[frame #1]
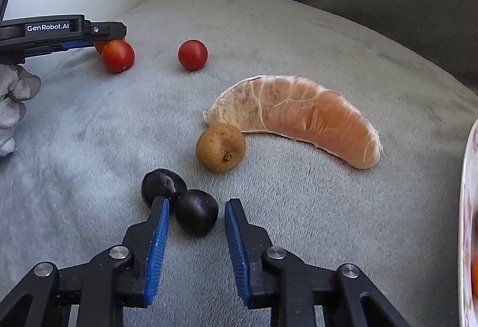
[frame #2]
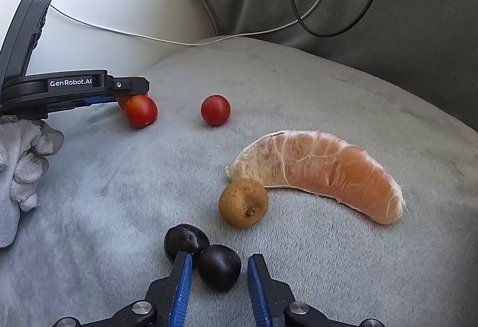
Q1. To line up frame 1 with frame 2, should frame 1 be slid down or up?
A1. down

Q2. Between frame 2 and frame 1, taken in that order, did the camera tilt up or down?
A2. down

